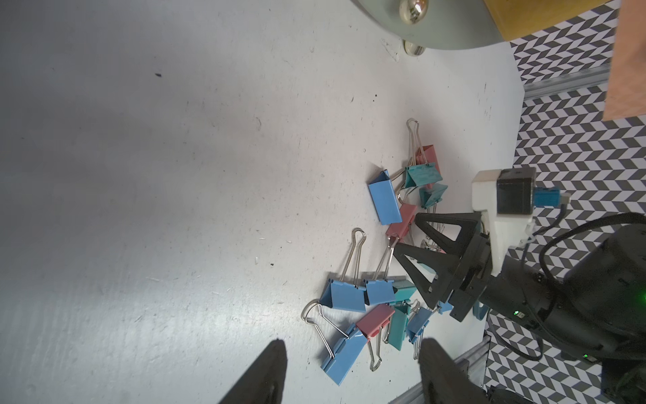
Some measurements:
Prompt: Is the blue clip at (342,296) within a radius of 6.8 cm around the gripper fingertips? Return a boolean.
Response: false

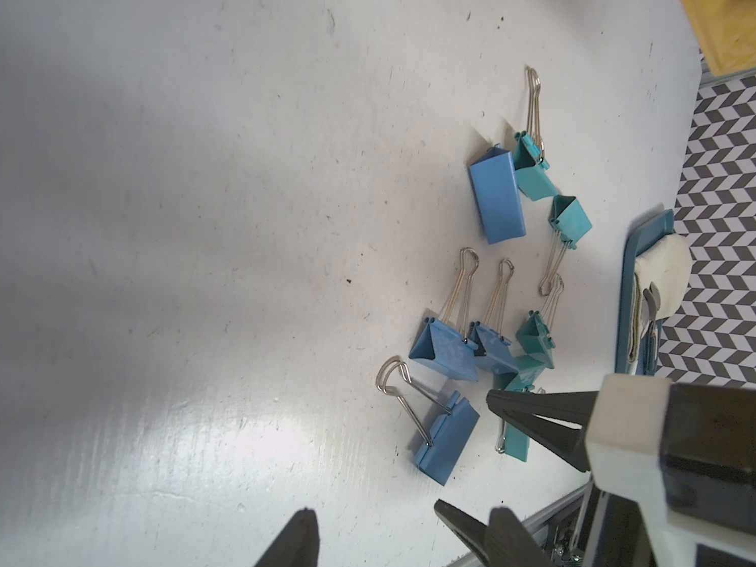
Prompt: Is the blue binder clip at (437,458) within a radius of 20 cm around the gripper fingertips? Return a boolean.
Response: true

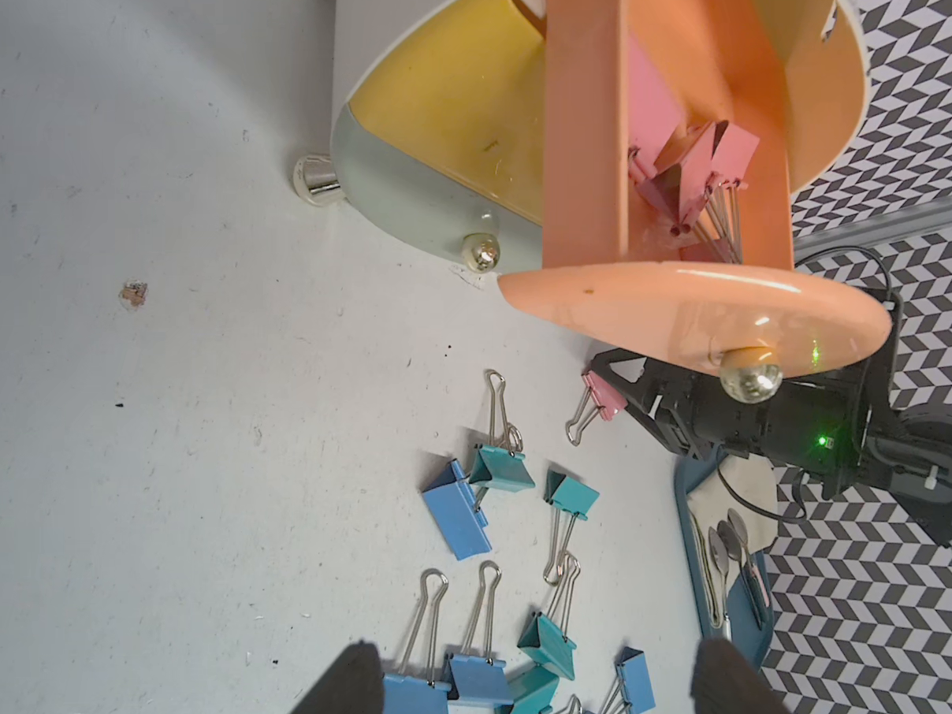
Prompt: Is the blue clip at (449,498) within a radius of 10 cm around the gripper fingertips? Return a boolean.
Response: false

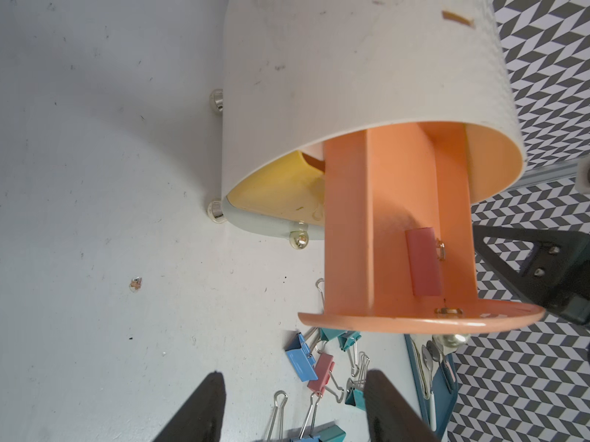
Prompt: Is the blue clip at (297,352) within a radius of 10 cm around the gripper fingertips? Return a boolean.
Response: false

